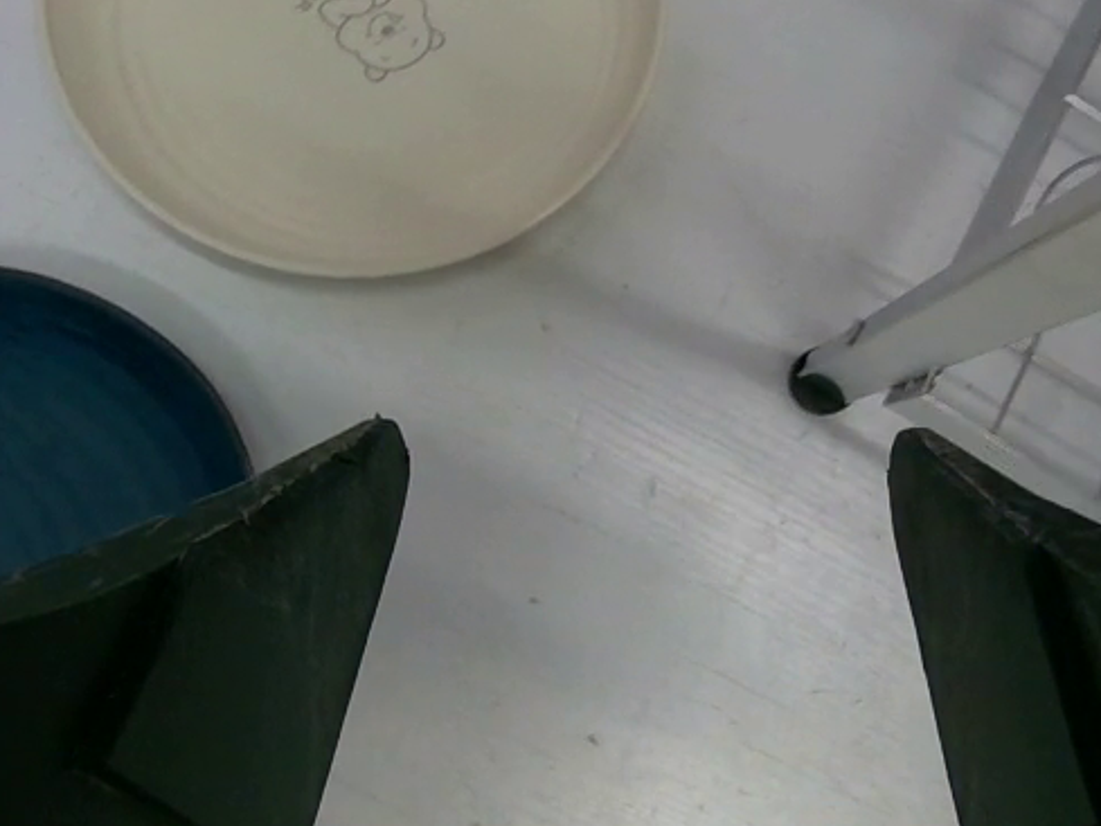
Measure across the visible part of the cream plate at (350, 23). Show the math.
True size ≈ 19.7 cm
Edges: (48, 37), (658, 37)
Size in the image = 658 − 48 = 610 px
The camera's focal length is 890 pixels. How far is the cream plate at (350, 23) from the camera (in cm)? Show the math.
Distance = focal length × true size / size in the image = 890 × 19.7 / 610 = 28.7 cm
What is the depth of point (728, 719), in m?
0.29
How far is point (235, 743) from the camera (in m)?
0.10
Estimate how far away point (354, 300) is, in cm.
29.4
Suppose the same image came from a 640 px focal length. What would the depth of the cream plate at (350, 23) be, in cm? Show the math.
Distance = focal length × true size / size in the image = 640 × 19.7 / 610 = 20.7 cm
